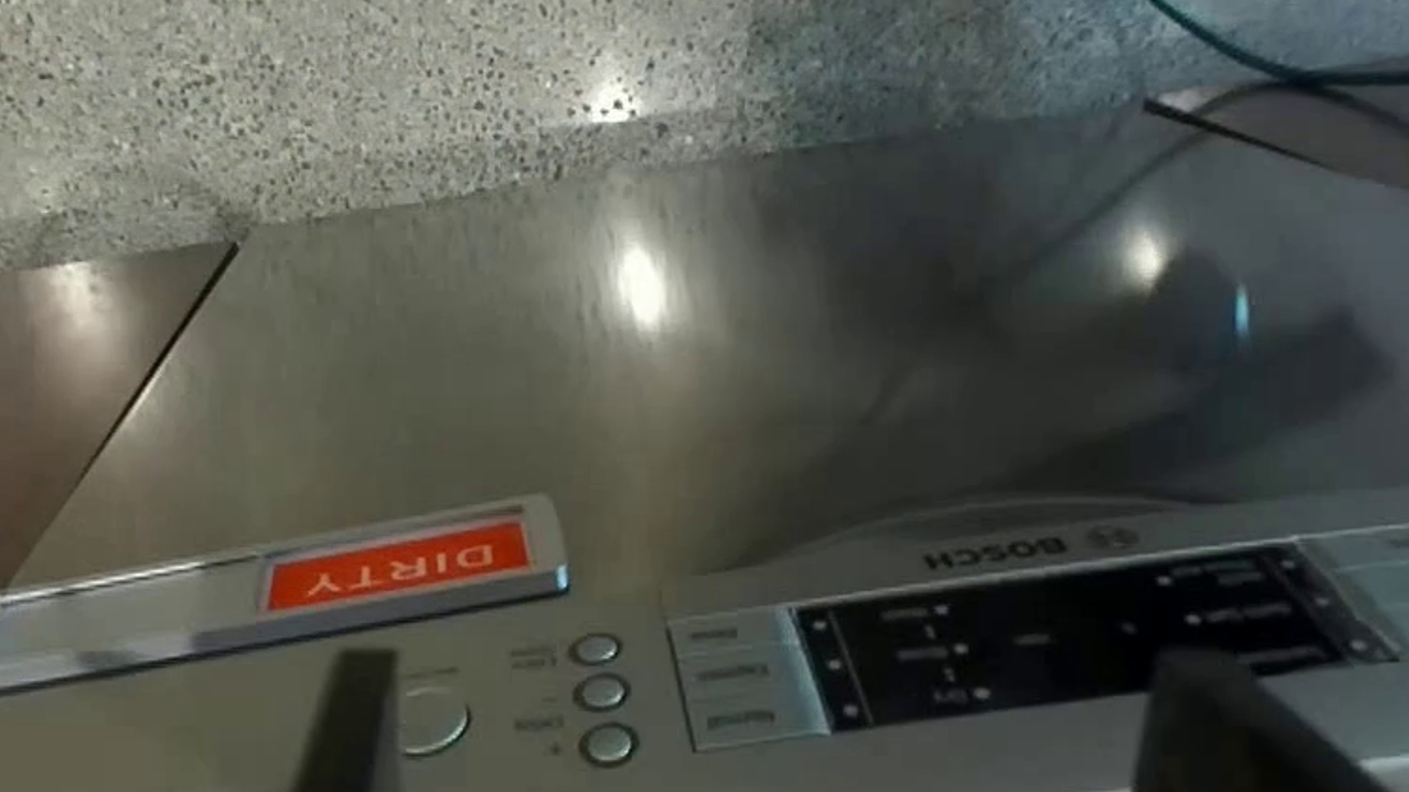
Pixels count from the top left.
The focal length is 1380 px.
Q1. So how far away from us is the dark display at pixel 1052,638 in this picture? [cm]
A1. Roughly 31.2 cm.

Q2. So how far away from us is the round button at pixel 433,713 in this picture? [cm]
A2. Roughly 31.9 cm.

